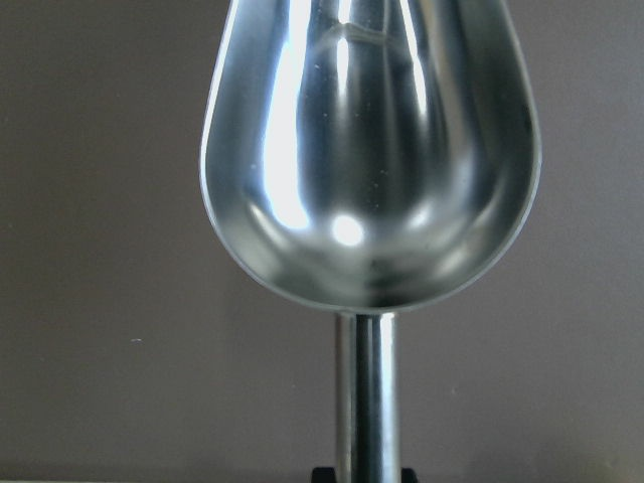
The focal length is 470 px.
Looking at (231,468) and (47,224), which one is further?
(231,468)

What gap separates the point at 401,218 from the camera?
13.8 cm

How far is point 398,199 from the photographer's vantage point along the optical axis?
138 mm

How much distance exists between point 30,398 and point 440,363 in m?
0.253

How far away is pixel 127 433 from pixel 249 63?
250 mm

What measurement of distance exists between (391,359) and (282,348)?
171 millimetres

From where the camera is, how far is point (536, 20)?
252mm

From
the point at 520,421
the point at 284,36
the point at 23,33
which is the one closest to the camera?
the point at 284,36

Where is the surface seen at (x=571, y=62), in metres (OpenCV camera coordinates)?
(0.136, -0.097, 0.255)

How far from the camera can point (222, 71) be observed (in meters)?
0.140

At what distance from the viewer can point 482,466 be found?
290 mm

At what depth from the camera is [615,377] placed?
28.1cm

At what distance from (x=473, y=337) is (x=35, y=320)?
0.263 m

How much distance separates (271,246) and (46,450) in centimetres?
26.0

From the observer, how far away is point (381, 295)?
0.126m

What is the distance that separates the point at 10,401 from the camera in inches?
11.30

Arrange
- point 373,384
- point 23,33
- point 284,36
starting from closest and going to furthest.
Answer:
point 373,384
point 284,36
point 23,33

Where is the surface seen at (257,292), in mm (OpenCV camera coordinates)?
(-39, 31, 276)

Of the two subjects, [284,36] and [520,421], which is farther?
[520,421]

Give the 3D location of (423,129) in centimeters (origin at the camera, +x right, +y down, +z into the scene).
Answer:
(3.0, -3.3, 14.0)

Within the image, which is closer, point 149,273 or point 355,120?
point 355,120

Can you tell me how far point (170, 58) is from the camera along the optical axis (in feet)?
0.844

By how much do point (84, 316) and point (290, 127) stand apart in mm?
210
